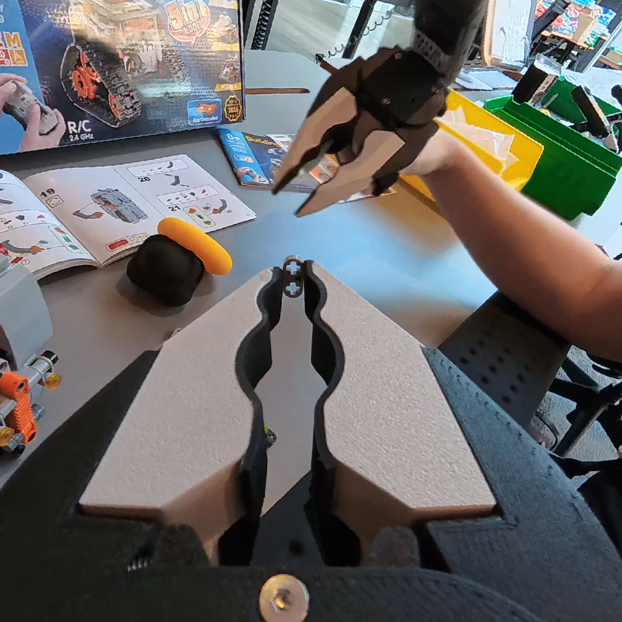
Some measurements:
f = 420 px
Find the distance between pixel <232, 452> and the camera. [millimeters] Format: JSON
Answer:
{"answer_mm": 72}
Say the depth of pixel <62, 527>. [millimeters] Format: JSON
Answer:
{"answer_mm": 61}
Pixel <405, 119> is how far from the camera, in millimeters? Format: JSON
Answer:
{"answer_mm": 334}
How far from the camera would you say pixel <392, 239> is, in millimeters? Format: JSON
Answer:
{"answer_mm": 539}
